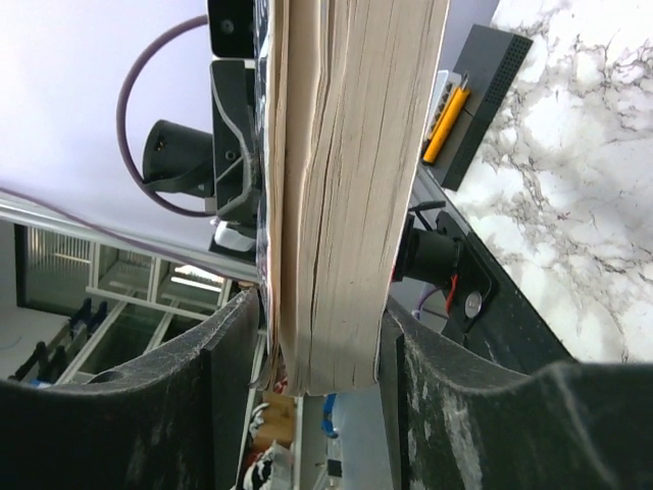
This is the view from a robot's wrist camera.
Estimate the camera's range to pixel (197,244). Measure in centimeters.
78.9 cm.

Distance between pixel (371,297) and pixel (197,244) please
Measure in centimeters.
72.8 cm.

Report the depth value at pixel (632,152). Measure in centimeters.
28.6 cm.

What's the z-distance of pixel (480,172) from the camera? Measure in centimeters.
50.6 cm.

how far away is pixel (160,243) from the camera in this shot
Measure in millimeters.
789 mm.

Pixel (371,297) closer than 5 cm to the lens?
No.

